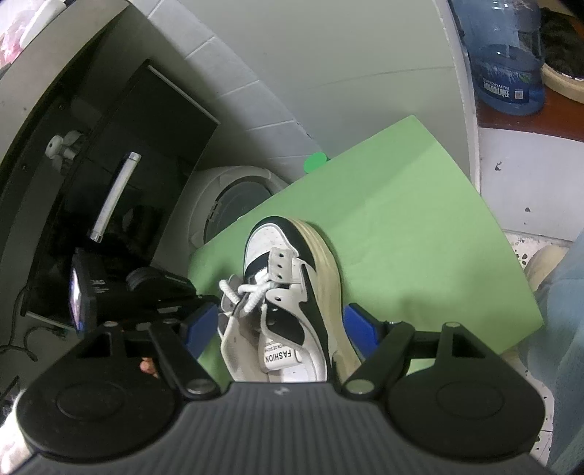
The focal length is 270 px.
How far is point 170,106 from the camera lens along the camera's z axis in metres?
0.405

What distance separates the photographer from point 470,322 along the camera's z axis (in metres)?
0.195

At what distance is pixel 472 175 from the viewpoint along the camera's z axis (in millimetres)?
387

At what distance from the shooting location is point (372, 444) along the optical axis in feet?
0.121

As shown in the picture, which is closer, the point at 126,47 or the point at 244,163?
the point at 126,47

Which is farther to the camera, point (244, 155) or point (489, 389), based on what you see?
point (244, 155)

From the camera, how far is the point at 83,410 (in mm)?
37

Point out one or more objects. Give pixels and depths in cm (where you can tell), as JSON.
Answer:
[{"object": "green mat", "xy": [402, 219], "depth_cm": 27.6}, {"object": "green cap", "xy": [315, 163]}, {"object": "blue water bottle", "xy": [507, 55]}, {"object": "white round appliance", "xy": [234, 205], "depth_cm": 56.0}]

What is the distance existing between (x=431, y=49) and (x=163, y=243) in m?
0.571

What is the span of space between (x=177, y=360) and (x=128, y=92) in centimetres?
44.9

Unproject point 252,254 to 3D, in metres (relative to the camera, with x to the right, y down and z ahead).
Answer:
(-0.030, 0.013, 0.281)

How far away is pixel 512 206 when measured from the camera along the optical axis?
44.3 centimetres

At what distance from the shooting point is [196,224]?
0.511 metres

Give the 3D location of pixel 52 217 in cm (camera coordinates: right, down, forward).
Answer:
(-33.3, -3.7, 28.8)

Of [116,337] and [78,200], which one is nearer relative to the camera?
[116,337]

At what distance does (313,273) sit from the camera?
0.251m

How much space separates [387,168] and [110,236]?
0.408 meters

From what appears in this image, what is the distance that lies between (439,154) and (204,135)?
0.398 meters
